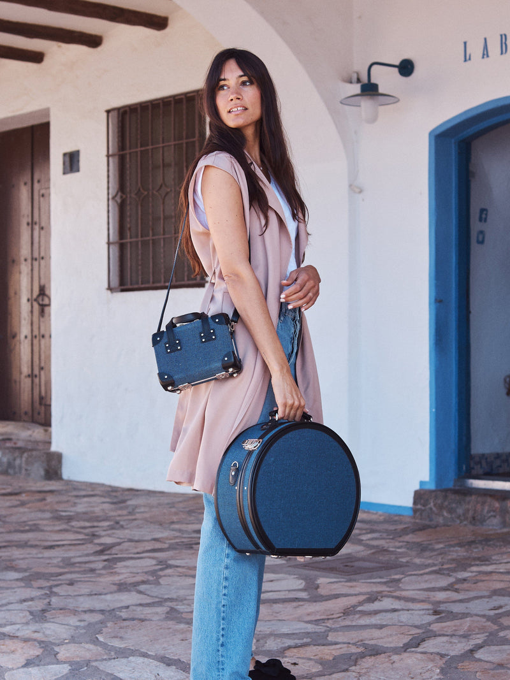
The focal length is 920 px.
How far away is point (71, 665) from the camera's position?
277cm

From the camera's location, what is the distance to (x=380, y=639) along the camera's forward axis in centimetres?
304

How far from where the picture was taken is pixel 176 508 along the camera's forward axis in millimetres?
5988

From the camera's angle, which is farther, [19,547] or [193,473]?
[19,547]

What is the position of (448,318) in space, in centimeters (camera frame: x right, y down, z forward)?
(115, -13, 549)

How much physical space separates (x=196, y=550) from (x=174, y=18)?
395 centimetres

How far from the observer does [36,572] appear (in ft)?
13.6

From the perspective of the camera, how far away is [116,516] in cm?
574

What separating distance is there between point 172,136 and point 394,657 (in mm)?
4709

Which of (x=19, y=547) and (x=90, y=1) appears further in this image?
(x=90, y=1)

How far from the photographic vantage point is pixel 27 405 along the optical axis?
8.48 m

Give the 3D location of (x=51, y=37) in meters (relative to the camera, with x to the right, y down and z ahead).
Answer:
(-1.53, -2.28, 6.96)

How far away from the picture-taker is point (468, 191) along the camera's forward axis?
219 inches

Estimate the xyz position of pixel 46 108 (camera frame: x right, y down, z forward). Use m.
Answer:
(-1.73, -1.92, 7.66)

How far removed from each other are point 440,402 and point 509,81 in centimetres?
184

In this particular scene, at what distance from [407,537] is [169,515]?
1.59 m

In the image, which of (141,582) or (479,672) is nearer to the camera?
(479,672)

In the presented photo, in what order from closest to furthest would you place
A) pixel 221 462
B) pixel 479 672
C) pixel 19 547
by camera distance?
pixel 221 462, pixel 479 672, pixel 19 547

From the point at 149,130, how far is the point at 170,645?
471 cm

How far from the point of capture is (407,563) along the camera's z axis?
428 centimetres

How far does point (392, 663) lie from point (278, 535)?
1.03m

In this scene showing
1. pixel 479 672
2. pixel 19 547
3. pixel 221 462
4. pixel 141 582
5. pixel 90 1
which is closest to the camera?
pixel 221 462

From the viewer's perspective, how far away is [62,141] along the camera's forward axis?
7.47m
